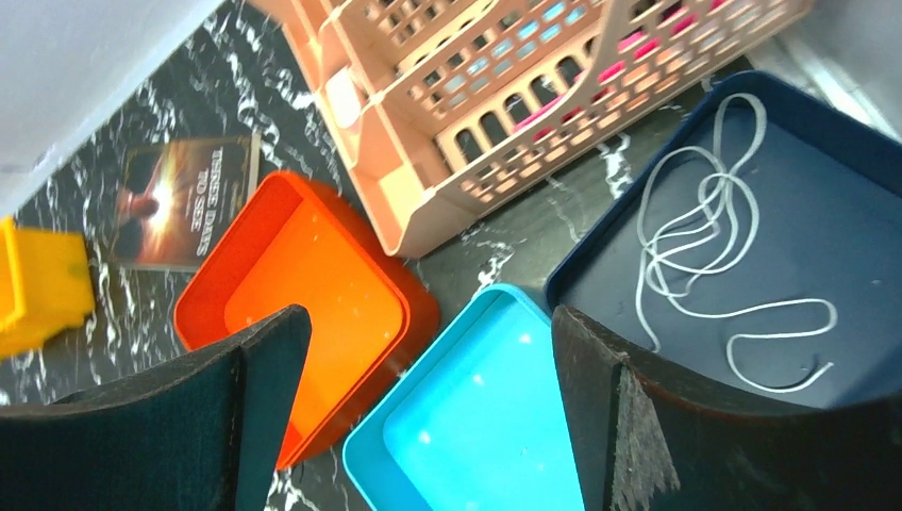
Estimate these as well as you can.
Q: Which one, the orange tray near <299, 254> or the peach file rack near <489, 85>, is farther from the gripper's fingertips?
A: The orange tray
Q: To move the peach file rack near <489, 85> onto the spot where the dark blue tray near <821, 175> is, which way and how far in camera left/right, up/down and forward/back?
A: Right 19.7 cm, down 8.2 cm, back 7.6 cm
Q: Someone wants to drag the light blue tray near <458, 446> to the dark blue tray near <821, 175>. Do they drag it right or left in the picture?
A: Right
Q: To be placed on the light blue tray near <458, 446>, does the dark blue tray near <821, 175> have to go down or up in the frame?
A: Down
